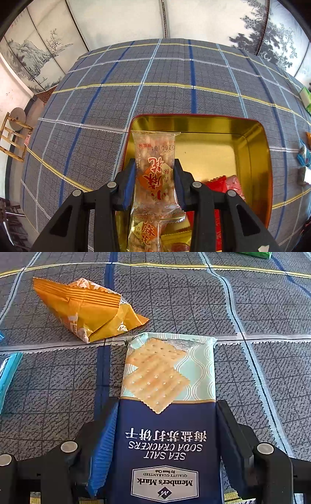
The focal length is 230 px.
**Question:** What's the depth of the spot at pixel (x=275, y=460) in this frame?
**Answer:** 7.0 cm

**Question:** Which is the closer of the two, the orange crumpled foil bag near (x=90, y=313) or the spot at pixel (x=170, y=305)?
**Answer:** the orange crumpled foil bag near (x=90, y=313)

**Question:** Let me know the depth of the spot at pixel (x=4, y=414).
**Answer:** 12.4 cm

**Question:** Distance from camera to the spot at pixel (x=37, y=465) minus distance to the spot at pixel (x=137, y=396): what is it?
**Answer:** -4.4 cm

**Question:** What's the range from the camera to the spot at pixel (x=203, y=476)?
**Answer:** 9.5 cm

